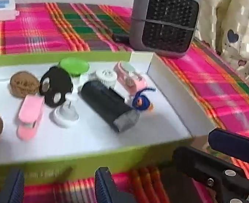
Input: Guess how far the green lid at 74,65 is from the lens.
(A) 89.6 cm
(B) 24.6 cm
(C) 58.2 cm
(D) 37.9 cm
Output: (B) 24.6 cm
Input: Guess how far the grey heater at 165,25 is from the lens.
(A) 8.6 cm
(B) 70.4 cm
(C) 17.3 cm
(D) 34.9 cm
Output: (D) 34.9 cm
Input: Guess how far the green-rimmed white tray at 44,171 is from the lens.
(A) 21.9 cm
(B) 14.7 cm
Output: (B) 14.7 cm
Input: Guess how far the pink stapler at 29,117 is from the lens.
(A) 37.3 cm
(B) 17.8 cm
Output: (B) 17.8 cm
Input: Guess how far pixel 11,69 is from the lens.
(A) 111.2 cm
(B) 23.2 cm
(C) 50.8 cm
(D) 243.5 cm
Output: (B) 23.2 cm
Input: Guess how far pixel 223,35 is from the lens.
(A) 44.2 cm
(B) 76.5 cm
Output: (B) 76.5 cm
